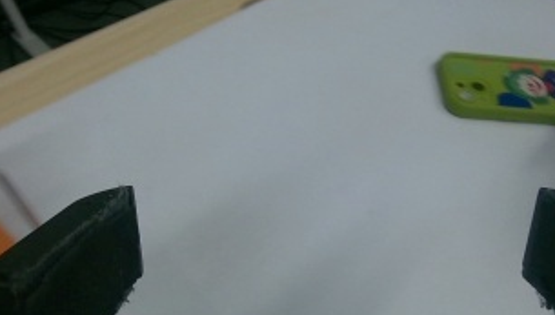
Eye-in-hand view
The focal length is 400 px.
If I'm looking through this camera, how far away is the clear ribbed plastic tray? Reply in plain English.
This image doesn't seem to have a clear ribbed plastic tray in it.
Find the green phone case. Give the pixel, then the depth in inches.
(532,90), 13.1 inches
